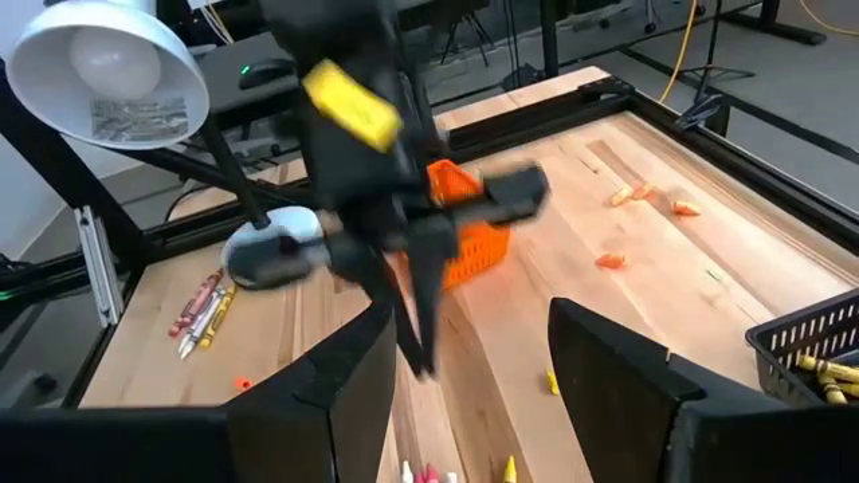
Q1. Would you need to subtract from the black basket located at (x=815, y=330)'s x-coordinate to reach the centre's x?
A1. yes

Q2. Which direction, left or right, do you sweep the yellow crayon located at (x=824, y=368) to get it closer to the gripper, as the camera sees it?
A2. left

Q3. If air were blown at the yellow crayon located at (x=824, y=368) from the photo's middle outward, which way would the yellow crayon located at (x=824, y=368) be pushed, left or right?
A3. right

